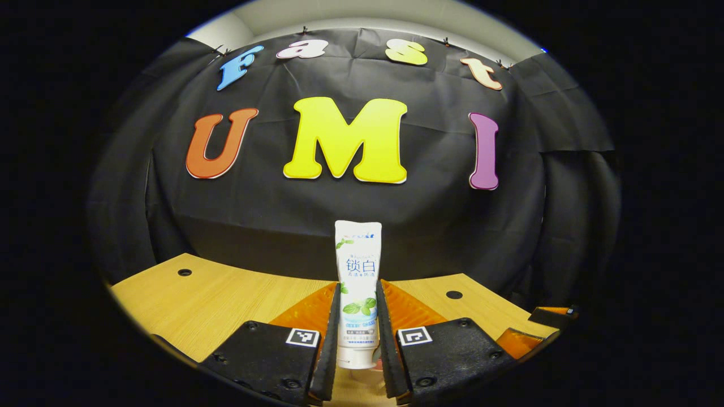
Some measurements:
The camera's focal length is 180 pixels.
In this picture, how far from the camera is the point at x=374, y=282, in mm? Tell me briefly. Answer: From the viewpoint of this photo, the point at x=374, y=282 is 125mm away.
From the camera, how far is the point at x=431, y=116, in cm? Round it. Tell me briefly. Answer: Seen from the camera, the point at x=431, y=116 lies at a depth of 51cm.
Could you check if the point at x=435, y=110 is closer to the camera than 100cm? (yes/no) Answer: Yes.
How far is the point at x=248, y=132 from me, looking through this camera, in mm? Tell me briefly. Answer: The point at x=248, y=132 appears at a camera distance of 460mm.
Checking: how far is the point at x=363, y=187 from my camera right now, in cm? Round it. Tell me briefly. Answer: From where the picture was taken, the point at x=363, y=187 is about 50cm away.
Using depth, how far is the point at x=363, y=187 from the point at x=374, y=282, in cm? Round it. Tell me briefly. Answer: A string stretched from the point at x=363, y=187 to the point at x=374, y=282 would measure 39cm.
